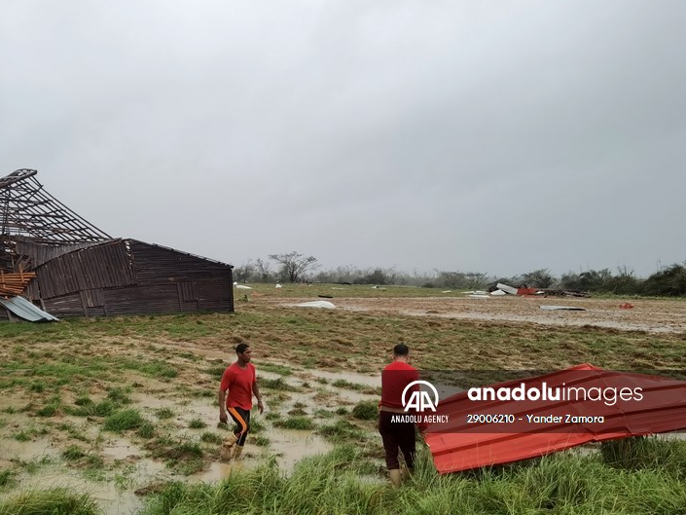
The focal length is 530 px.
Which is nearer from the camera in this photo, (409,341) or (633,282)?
(409,341)

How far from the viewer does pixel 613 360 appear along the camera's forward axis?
15334mm

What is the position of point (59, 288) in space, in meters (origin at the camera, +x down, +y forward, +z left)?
(1.59, 25.53, 14.25)

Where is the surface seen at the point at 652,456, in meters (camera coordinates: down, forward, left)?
(2.24, 6.01, -3.45)

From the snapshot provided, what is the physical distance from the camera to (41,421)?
8.21 meters

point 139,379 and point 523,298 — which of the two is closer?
point 139,379

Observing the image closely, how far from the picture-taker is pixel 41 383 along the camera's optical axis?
10.7 meters

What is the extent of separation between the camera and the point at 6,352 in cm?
1498

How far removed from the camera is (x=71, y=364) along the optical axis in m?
13.1

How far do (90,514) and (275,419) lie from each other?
4498mm

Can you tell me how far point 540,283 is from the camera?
74572 mm

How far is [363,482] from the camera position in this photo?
18.5ft

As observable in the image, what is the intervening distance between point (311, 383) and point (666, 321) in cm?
2348

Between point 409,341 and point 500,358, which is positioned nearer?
point 500,358

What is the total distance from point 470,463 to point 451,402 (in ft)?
3.39

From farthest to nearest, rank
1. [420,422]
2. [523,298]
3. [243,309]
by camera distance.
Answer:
[523,298]
[243,309]
[420,422]

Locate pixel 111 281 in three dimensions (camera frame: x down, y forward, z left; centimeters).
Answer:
(131, 2693, 1220)

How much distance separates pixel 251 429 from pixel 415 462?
10.8 feet

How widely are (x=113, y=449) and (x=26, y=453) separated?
113 centimetres

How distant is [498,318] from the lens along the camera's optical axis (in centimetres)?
2961

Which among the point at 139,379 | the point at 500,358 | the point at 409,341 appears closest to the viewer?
the point at 139,379

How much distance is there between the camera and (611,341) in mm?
19624

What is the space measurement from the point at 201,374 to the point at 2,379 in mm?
4415
